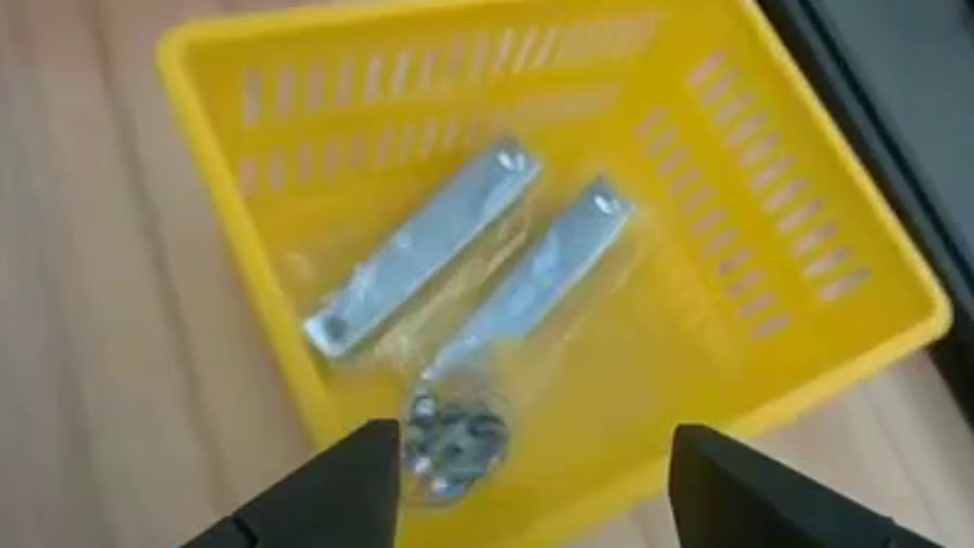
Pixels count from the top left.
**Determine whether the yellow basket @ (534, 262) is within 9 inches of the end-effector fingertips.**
yes

